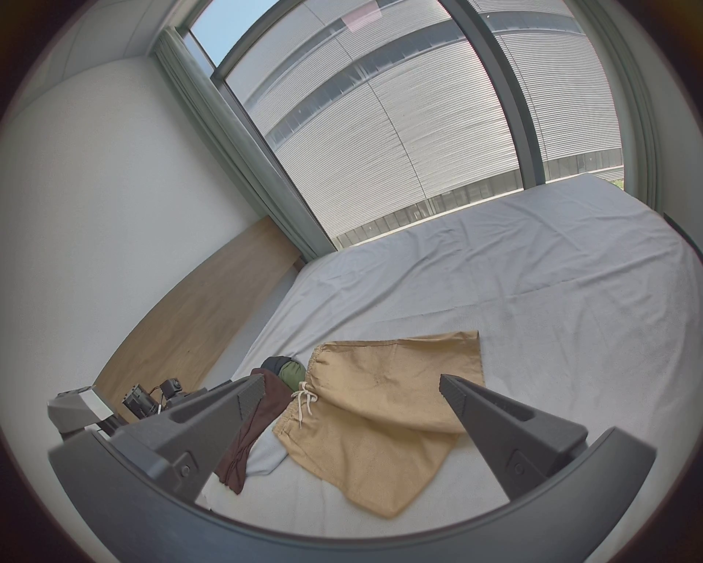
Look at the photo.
From the viewpoint of this photo, the spot at pixel (382, 284) is 0.74 m away.
From the viewpoint of this photo, the spot at pixel (346, 215) is 1.27 m away.
From the viewpoint of this photo, the spot at pixel (229, 245) is 1.01 m away.
From the viewpoint of this photo, the spot at pixel (476, 306) is 0.44 m away.
From the viewpoint of this photo, the spot at pixel (368, 186) is 1.11 m away.
From the viewpoint of this photo, the spot at pixel (457, 318) is 0.45 m away.
The estimated depth of the spot at pixel (405, 278) from the camera is 0.69 m.
Taking depth into account, the spot at pixel (382, 284) and the spot at pixel (405, 278) are 0.10 m apart.
